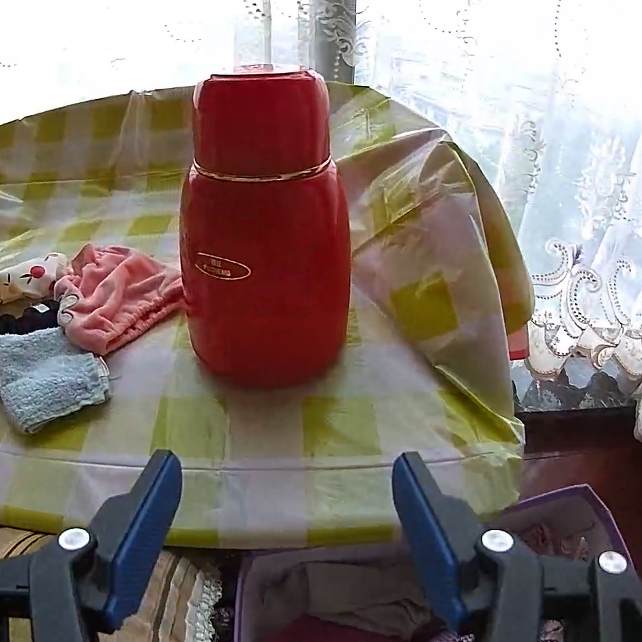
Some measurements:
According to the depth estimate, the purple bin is 25 cm from the camera.
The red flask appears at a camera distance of 25 cm.
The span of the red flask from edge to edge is 12 cm.
